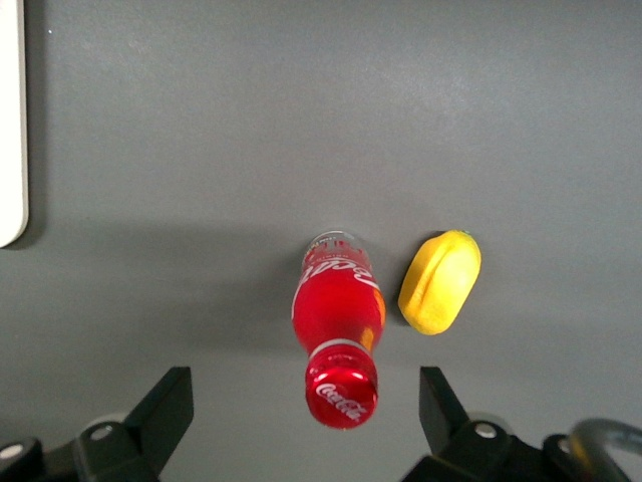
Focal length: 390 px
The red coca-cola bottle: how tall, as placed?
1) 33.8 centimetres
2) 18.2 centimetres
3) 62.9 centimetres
2
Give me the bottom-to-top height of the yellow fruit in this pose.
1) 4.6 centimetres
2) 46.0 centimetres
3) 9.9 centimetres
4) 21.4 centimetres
1
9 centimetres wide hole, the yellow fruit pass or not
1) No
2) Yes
2
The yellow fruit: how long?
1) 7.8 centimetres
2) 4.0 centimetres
1
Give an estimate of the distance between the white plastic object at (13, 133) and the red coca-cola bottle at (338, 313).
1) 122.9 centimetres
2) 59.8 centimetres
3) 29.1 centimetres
3
